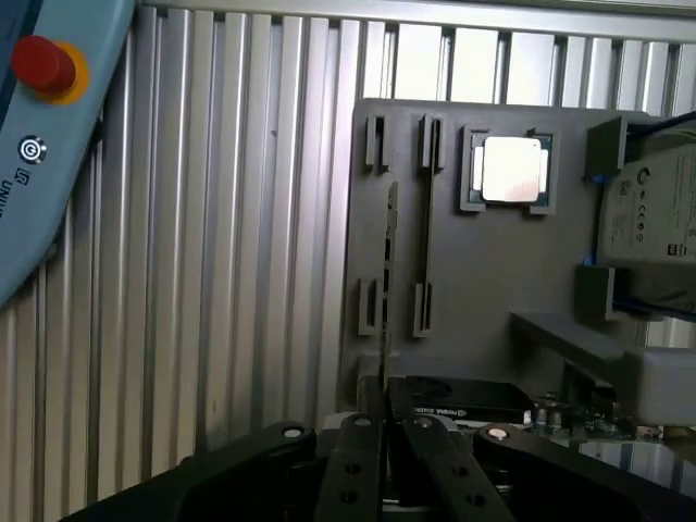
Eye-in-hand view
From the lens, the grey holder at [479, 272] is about 29.8 cm away.
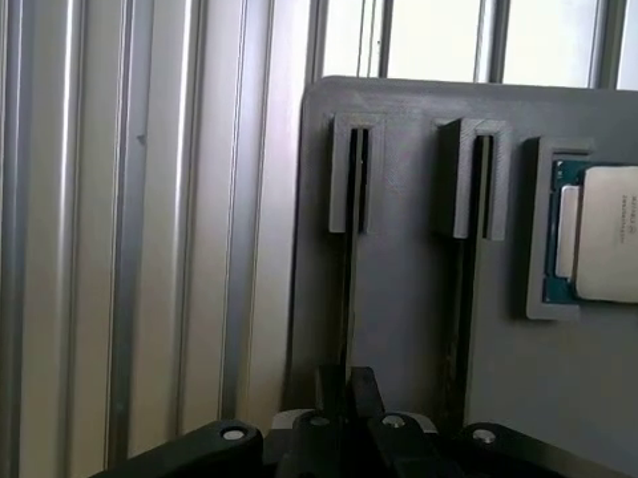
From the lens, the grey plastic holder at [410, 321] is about 17.6 cm away.
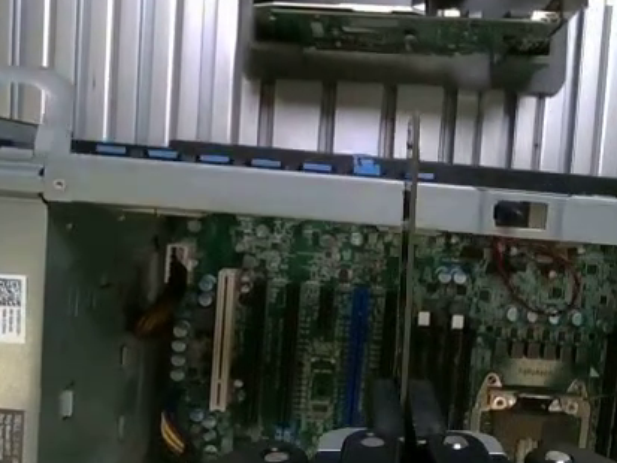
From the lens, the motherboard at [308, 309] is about 37.1 cm away.
